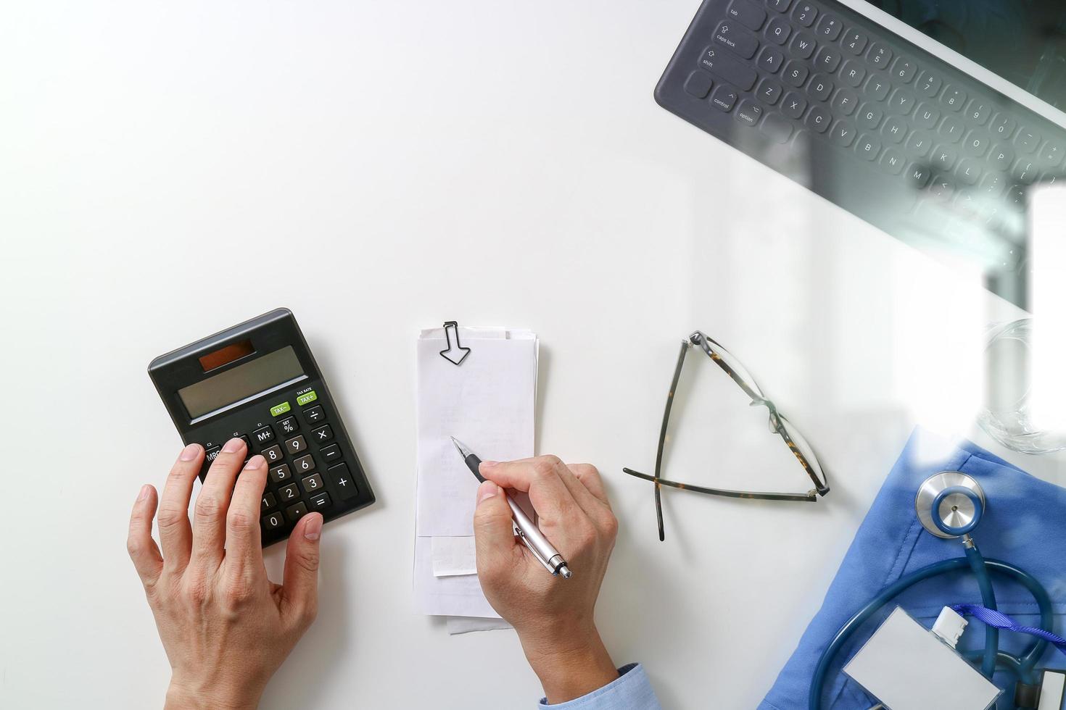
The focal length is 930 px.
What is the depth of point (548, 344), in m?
0.653
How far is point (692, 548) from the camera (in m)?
0.664
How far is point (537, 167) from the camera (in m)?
0.650
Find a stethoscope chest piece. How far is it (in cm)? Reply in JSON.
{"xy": [950, 503], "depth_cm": 63.6}
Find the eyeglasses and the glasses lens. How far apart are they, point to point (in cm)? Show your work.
Eyeglasses: pixel (757, 401), depth ~ 65.5 cm
Glasses lens: pixel (803, 447), depth ~ 66.7 cm
Difference across the image ~ 5.0 cm
Depth difference = 66.7 - 65.5 = 1.2 cm
Straight-line distance = sqrt(difference across the image**2 + depth difference**2) = sqrt(5.0**2 + 1.2**2) = 5.1 cm
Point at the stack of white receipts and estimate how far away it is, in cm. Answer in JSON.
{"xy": [444, 475], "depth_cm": 64.4}
